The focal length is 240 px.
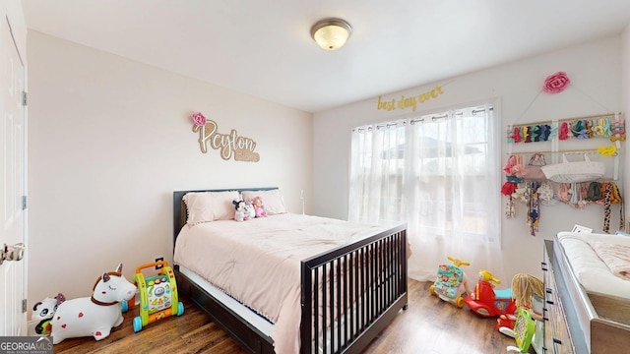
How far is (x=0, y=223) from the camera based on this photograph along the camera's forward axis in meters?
1.08

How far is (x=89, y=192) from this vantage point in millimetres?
2182

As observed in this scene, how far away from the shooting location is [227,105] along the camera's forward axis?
3.14 m

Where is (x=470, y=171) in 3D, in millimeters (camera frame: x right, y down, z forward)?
(1689, -59, 2629)

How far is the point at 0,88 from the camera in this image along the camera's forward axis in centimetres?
110

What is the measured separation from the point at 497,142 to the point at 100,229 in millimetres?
3950

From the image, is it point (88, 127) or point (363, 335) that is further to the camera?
point (88, 127)

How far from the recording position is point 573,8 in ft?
5.39

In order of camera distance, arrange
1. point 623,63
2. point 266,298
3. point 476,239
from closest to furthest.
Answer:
point 266,298
point 623,63
point 476,239

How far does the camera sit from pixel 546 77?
2221mm

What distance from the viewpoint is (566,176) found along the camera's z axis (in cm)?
203

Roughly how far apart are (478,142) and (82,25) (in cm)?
371

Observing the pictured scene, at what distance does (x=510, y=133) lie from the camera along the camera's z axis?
94.1 inches

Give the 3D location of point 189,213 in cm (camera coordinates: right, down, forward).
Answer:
(-132, 39, 254)

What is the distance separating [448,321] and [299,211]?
2.54 meters

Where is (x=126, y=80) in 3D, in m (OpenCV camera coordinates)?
(-1.85, -0.95, 2.37)

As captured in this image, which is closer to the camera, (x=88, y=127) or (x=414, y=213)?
(x=88, y=127)

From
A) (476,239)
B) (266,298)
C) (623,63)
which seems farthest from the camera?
(476,239)

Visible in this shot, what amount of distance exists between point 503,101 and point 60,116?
4.10 m

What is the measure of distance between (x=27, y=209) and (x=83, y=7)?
1575 millimetres

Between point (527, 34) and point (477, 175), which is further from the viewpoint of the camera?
point (477, 175)

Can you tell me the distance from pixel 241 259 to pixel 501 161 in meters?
2.63

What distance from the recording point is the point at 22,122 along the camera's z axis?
1.68m
